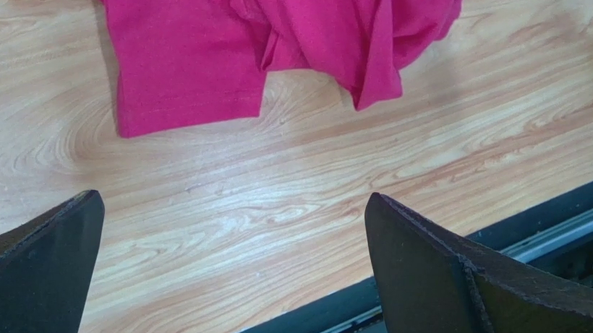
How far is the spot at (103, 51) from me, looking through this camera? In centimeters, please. 30 cm.
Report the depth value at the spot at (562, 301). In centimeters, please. 8 cm.
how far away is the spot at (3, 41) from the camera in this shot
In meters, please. 0.28 m.
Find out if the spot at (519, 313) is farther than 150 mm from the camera Nope.
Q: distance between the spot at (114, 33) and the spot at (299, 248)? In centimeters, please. 21 cm.
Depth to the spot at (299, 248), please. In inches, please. 15 in.
